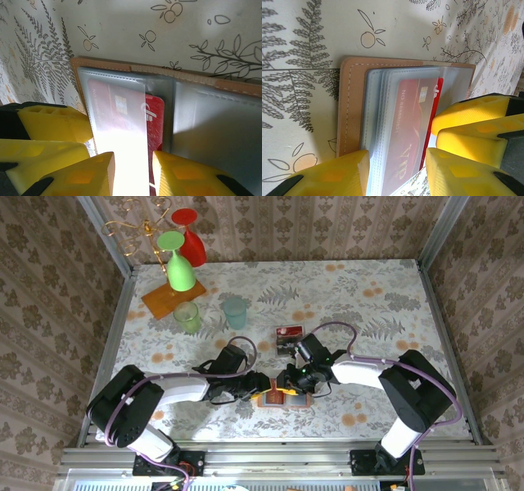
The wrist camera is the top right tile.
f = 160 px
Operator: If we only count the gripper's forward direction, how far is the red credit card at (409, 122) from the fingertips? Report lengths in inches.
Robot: 0.8 in
